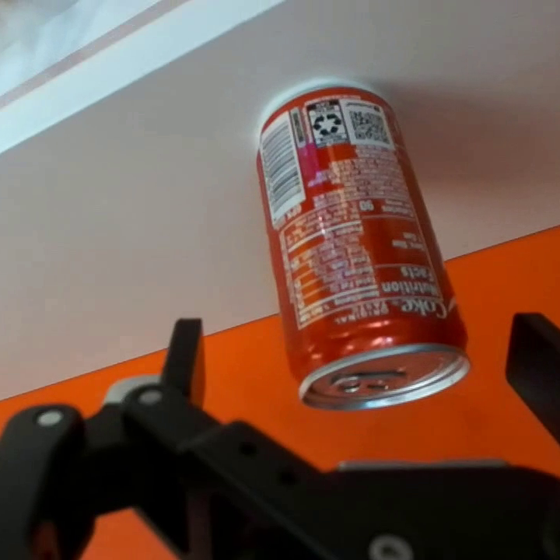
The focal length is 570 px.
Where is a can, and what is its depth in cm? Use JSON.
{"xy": [357, 225], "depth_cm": 17.0}
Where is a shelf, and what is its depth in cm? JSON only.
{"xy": [58, 225], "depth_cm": 26.4}
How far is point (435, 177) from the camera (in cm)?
26.4
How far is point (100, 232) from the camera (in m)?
0.272
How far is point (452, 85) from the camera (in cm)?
21.4
